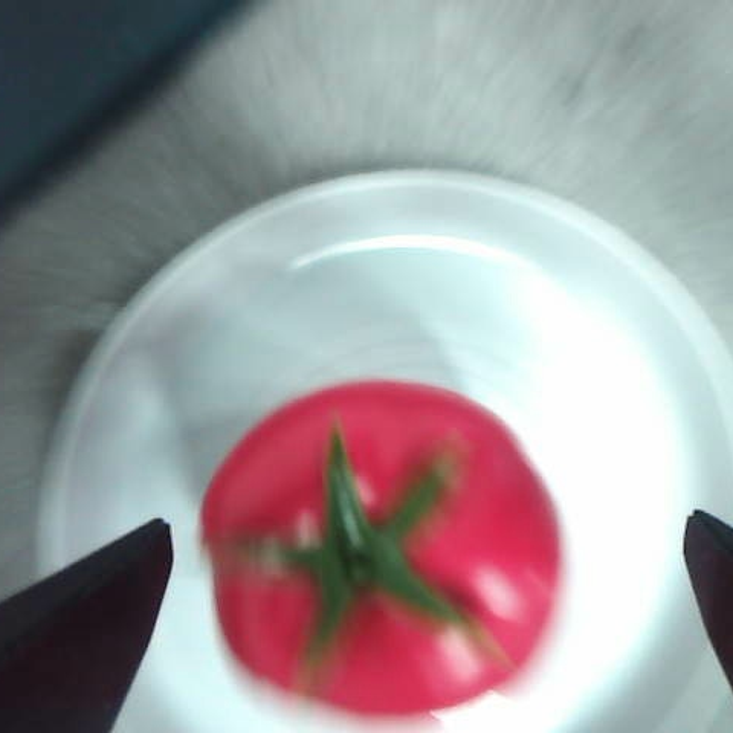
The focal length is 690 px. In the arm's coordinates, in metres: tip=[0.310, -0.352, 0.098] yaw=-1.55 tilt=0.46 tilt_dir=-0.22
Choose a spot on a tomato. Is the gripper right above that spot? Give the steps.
Tomato: pixel (390, 548)
Going straight down, the gripper lands at: (427, 522)
Error right in the image ≈ -0.007 m
Error up in the image ≈ -0.005 m
Image right, in the arm's axes = (cos(yaw), sin(yaw)) = (cos(-1.55), sin(-1.55)) = (0.021, -1.000)
Image up, in the arm's axes = (-sin(yaw), cos(yaw)) = (1.000, 0.021)
Move = error right × image right + error up × image up = -0.007 × (0.021, -1.000) + (-0.005) × (1.000, 0.021) = (-0.005, 0.007) m
New position = tip + move = (0.310, -0.352) + (-0.005, 0.007) = (0.305, -0.345) m
Length of the move = √((-0.005)² + 0.007²) = 0.009 m
Lined up (within 0.02 m)? 0.009 < 0.02, so yes
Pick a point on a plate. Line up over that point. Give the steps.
Plate: pixel (619, 335)
Going straight down, the gripper lands at: (427, 522)
Error right in the image ≈ 0.061 m
Error up in the image ≈ 0.045 m
Image right, in the arm's axes = (cos(yaw), sin(yaw)) = (cos(-1.55), sin(-1.55)) = (0.021, -1.000)
Image up, in the arm's axes = (-sin(yaw), cos(yaw)) = (1.000, 0.021)
Move = error right × image right + error up × image up = 0.061 × (0.021, -1.000) + 0.045 × (1.000, 0.021) = (0.046, -0.060) m
New position = tip + move = (0.310, -0.352) + (0.046, -0.060) = (0.356, -0.412) m
Length of the move = √(0.046² + (-0.060)²) = 0.076 m
Lined up before the move (within 0.02 m)? 0.076 ≥ 0.02, so no
